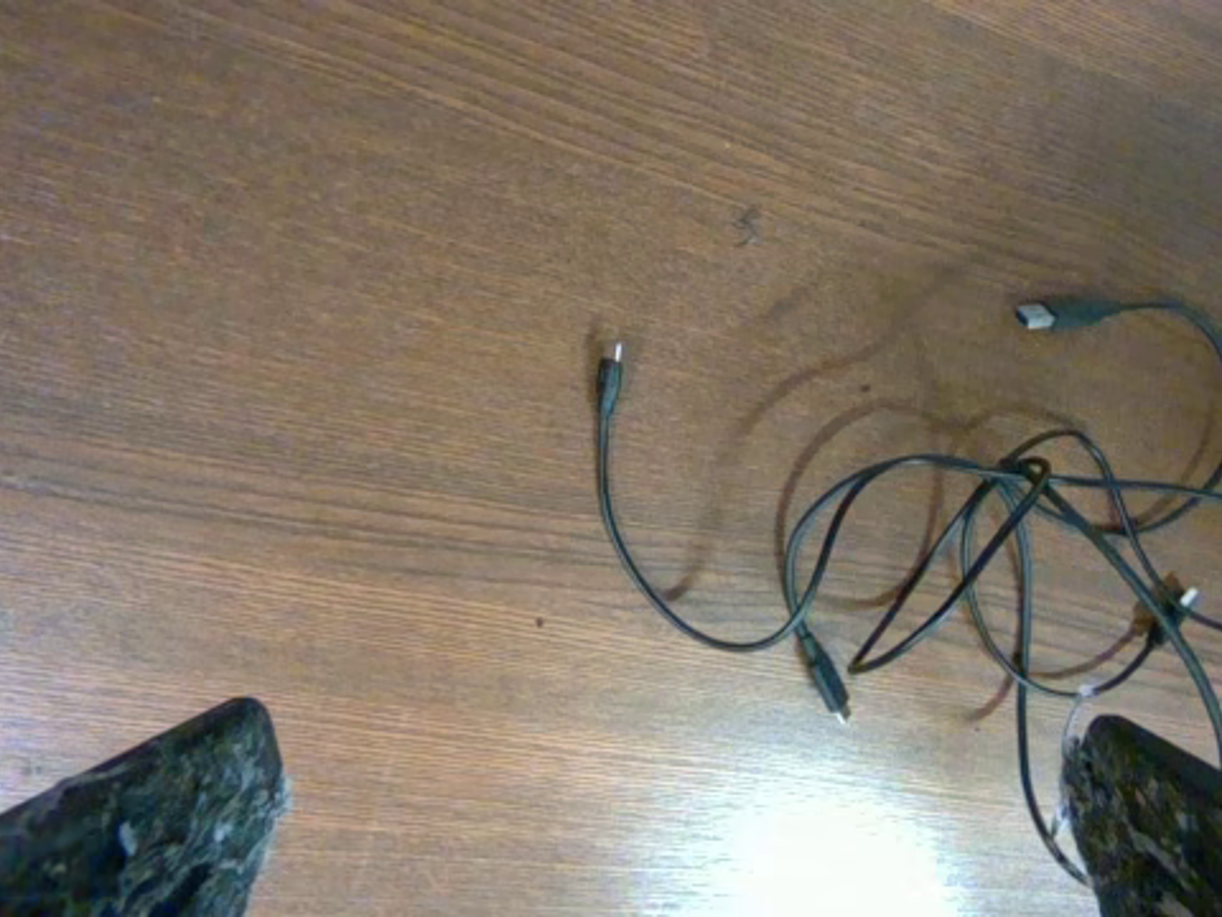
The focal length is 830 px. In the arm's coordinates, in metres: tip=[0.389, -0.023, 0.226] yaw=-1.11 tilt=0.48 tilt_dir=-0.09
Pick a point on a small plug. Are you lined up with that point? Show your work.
Small plug: at (826, 673)
Going straight down, the gripper lands at: (535, 513)
Error right in the picture: about 0.125 m
Error up in the picture: about -0.073 m
Picture right, in the arm's axes = (cos(yaw), sin(yaw)) = (cos(-1.11), sin(-1.11)) = (0.445, -0.896)
Picture up, in the arm's axes = (-sin(yaw), cos(yaw)) = (0.896, 0.445)
Move = error right * picture right + error up * picture up = 0.125 * (0.445, -0.896) + (-0.073) * (0.896, 0.445) = (-0.010, -0.144) m
Target = tip + move = (0.389, -0.023) + (-0.010, -0.144) = (0.379, -0.167) m
Length of the move = sqrt((-0.010)^2 + (-0.144)^2) = 0.144 m
Lined up (within 0.02 m)? 0.144 >= 0.02, so no
